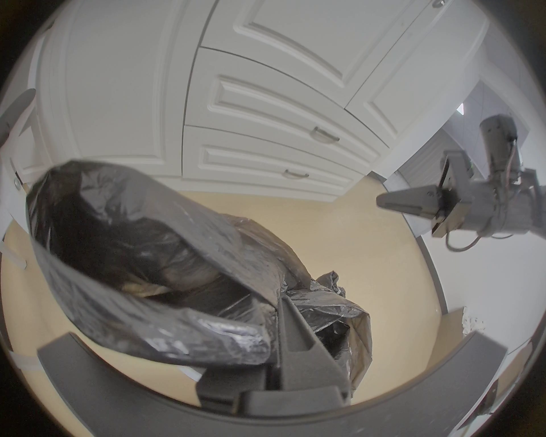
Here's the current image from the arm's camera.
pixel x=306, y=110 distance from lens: 34 centimetres
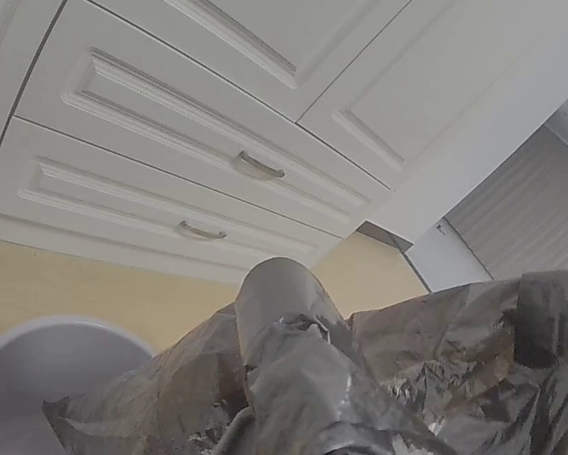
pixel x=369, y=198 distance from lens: 89 centimetres
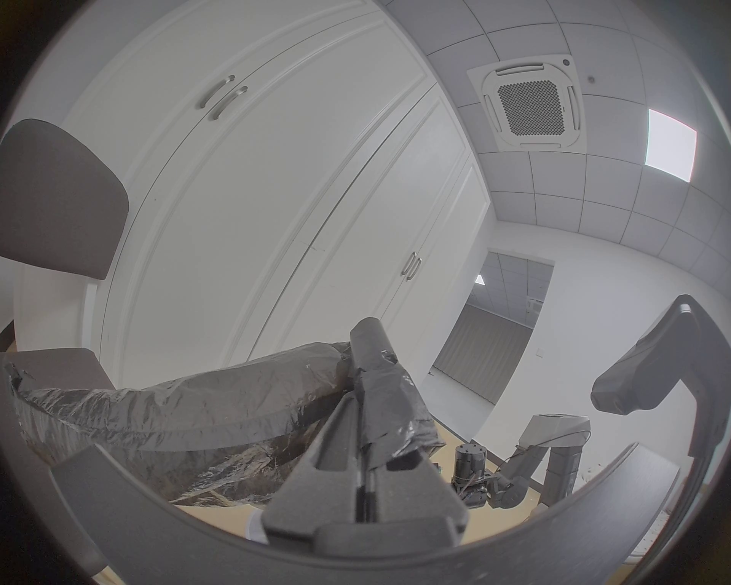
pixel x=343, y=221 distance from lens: 55 centimetres
